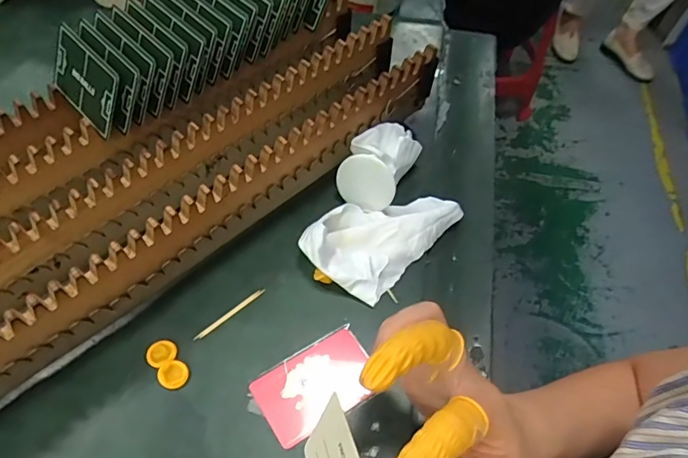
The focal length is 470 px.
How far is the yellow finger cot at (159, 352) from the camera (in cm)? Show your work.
Opposite edges: (146, 361), (176, 344)
Actual size ~ 2.6 cm
Size in the image = sqrt((176 - 146)**2 + (361 - 344)**2) = 34 px
Depth = focal length * actual size / size in the image = 470 * 2.6 / 34 = 35.9 cm
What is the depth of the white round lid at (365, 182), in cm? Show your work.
Opposite edges: (335, 181), (395, 181)
Actual size ~ 5.2 cm
Size in the image = 395 - 335 = 60 px
Depth = focal length * actual size / size in the image = 470 * 5.2 / 60 = 40.7 cm
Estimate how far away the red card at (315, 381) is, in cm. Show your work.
Opposite edges: (265, 419), (366, 352)
Actual size ~ 8.8 cm
Size in the image = sqrt((366 - 265)**2 + (419 - 352)**2) = 121 px
Depth = focal length * actual size / size in the image = 470 * 8.8 / 121 = 34.2 cm
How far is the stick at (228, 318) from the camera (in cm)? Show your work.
Opposite edges: (194, 341), (264, 290)
Actual size ~ 6.8 cm
Size in the image = sqrt((264 - 194)**2 + (341 - 290)**2) = 87 px
Depth = focal length * actual size / size in the image = 470 * 6.8 / 87 = 36.7 cm
